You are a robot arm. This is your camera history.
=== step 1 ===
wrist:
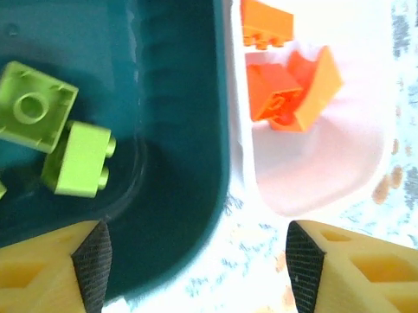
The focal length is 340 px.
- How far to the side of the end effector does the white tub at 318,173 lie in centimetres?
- Measured sideways from the fingers, the position of the white tub at 318,173 is 9.9cm to the right.
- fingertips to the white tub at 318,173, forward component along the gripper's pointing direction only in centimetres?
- The forward distance from the fingertips along the approach axis to the white tub at 318,173 is 15.1cm.
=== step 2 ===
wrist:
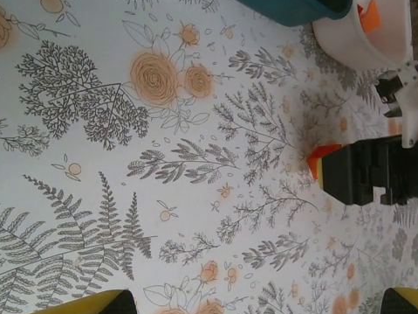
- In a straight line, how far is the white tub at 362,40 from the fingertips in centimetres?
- The straight-line distance between the gripper tips and the white tub at 362,40 is 36.6cm.
